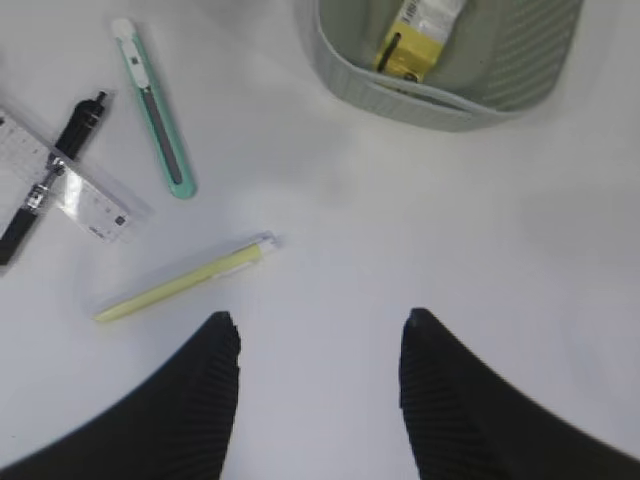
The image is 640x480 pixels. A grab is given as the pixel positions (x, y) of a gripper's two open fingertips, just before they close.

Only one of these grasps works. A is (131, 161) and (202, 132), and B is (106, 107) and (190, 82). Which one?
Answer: A

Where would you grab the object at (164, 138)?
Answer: [[123, 139], [195, 112]]

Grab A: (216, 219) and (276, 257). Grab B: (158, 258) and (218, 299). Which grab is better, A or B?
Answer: B

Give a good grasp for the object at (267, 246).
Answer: [[179, 259], [197, 301]]

